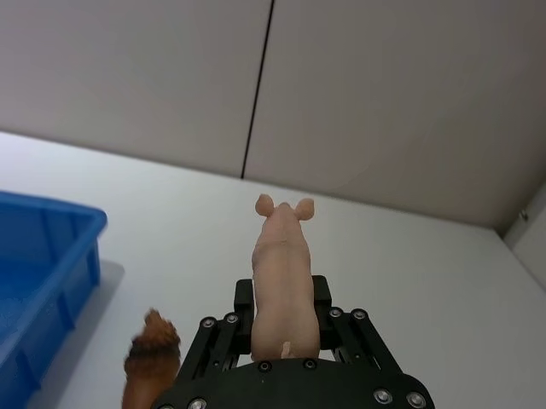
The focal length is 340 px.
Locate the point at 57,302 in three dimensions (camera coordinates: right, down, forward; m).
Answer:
(-0.151, 0.070, 0.235)

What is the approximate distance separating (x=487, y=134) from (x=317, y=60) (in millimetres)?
250

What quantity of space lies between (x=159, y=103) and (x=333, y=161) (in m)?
0.26

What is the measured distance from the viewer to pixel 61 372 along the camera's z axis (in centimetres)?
24.2

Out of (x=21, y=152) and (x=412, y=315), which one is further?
(x=21, y=152)

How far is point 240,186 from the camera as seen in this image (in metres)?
0.49

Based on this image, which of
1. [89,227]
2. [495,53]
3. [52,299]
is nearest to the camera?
[52,299]

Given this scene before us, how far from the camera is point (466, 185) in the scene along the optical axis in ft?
1.62

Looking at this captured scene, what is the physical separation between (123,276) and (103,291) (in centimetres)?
2.3

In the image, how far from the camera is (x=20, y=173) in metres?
0.42

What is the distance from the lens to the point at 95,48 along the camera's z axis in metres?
0.43

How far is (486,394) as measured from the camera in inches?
11.60

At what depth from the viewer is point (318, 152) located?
48.3 centimetres

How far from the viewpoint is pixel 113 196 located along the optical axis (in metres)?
0.42

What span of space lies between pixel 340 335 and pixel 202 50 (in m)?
0.39

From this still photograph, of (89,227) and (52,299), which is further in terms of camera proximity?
(89,227)

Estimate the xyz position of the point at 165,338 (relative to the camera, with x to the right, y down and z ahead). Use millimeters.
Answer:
(-67, 84, 210)

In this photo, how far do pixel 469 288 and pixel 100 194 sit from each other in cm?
46.9

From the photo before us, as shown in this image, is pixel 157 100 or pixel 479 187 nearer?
pixel 157 100

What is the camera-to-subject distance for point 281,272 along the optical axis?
0.15m

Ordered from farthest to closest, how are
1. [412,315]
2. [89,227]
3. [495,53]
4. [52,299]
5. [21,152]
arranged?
[21,152], [495,53], [412,315], [89,227], [52,299]

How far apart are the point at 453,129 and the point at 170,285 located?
1.335 ft

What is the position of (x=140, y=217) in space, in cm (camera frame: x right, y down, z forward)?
(-15.5, 1.5, 39.6)
